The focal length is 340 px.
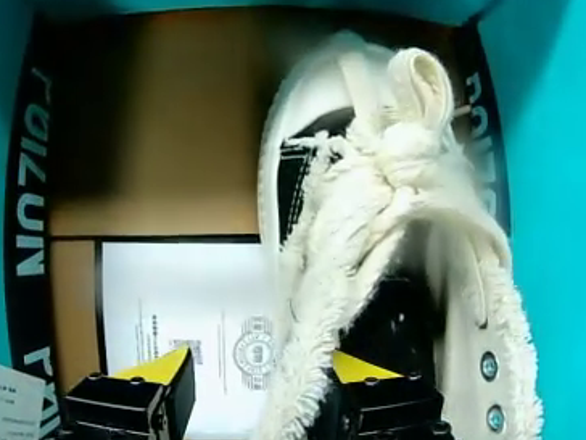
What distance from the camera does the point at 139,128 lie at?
16.4cm

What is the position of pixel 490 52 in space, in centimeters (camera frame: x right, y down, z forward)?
(12.0, -10.0, 16.1)

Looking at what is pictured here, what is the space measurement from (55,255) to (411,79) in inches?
7.40

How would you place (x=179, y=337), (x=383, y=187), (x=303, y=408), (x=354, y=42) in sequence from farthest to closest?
1. (x=179, y=337)
2. (x=354, y=42)
3. (x=383, y=187)
4. (x=303, y=408)

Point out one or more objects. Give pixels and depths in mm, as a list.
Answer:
- cream shoe [385,218]: 87 mm

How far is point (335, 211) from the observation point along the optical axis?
0.091 meters

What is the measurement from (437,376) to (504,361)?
0.119 feet

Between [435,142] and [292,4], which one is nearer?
[435,142]

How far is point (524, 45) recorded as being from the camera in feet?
0.436

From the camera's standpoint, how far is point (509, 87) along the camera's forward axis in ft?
0.492

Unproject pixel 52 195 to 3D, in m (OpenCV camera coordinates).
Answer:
(-0.134, -0.015, 0.156)

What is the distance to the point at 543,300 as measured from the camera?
0.127m

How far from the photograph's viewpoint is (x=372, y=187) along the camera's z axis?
0.301 ft

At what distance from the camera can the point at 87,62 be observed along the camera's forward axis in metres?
0.163

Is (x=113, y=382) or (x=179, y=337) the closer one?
(x=113, y=382)

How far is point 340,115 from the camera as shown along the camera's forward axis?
4.59 inches

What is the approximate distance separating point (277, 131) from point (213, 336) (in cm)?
10.4
